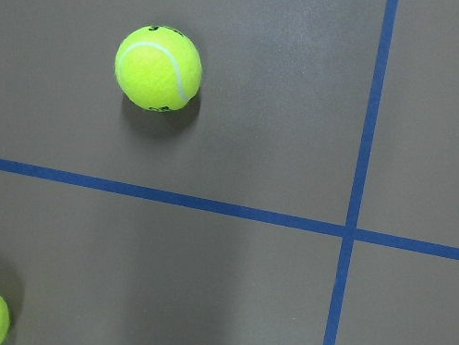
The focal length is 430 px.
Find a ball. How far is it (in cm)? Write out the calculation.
Location: (158, 69)
Endpoints: (114, 68), (201, 68)
Span in the image = 201 - 114 = 87 px
Real span ≈ 6.8 cm
Distance = focal length × real span / span in the image = 430 × 6.8 / 87 = 33.6 cm
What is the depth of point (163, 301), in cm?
37.4
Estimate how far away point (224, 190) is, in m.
0.379
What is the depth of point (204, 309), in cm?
37.4
